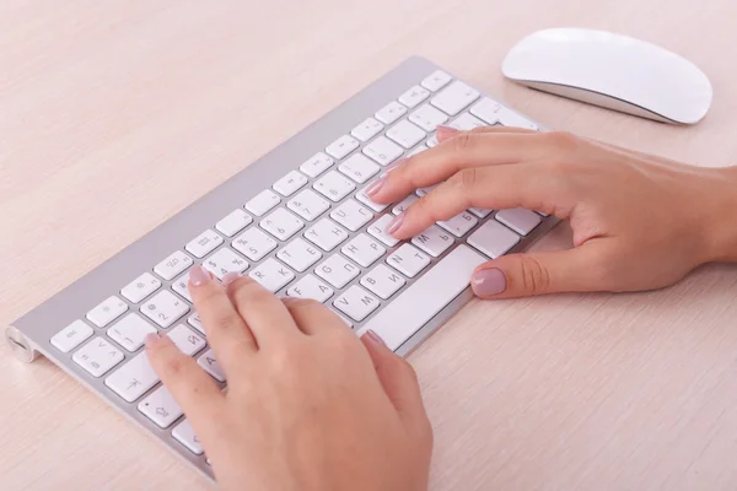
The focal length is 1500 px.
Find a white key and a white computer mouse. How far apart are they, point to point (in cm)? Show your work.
White key: at (425, 297), depth ≈ 68.7 cm
White computer mouse: at (612, 73), depth ≈ 80.5 cm
Difference in the image plane ≈ 15.7 cm
Depth difference = 80.5 - 68.7 = 11.8 cm
Total distance = sqrt(difference in the image plane^2 + depth difference^2) = sqrt(15.7^2 + 11.8^2) = 19.6 cm
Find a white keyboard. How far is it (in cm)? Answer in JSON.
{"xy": [288, 249], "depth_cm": 69.5}
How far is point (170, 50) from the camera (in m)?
0.82
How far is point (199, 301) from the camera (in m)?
0.66
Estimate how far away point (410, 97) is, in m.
0.78
